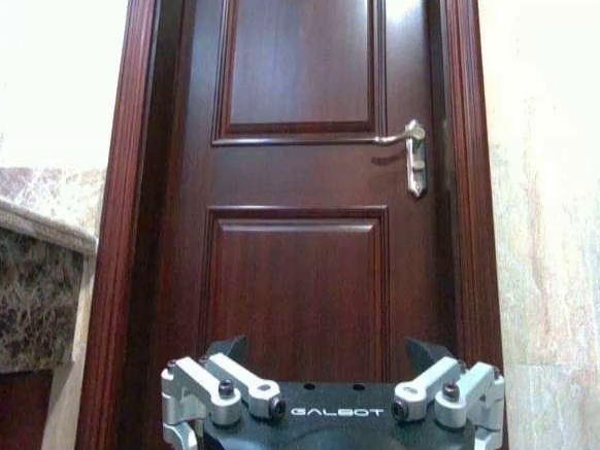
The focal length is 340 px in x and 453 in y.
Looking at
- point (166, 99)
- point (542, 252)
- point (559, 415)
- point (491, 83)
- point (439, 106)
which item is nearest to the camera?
point (559, 415)

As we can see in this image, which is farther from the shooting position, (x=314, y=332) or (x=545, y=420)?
(x=314, y=332)

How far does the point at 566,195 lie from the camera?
0.661 meters

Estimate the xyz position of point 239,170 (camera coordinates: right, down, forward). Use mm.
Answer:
(-153, -105, 867)

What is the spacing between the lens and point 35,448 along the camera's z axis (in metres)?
0.687

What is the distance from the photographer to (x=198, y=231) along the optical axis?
849mm

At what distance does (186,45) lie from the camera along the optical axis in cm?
95.3

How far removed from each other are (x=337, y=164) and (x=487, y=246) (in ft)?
1.200

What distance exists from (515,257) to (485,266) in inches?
2.87

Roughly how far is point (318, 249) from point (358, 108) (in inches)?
11.58

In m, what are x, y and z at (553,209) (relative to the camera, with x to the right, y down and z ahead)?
(0.513, -0.023, 0.659)

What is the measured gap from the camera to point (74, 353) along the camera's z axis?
72.6 centimetres

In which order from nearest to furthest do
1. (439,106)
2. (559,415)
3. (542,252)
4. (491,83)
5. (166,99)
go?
(559,415) → (542,252) → (491,83) → (439,106) → (166,99)

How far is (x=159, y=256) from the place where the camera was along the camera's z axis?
0.839 m

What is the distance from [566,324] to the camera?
61.5cm

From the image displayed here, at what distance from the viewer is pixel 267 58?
0.921 m

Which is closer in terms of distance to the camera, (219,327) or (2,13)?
(219,327)

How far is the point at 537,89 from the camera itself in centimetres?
71.2

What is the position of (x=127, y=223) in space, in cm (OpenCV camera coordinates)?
(-38.3, -0.1, 75.5)

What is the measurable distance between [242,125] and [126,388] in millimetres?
540

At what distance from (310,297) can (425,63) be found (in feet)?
1.759

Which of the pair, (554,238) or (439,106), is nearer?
(554,238)

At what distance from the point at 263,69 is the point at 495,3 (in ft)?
1.881
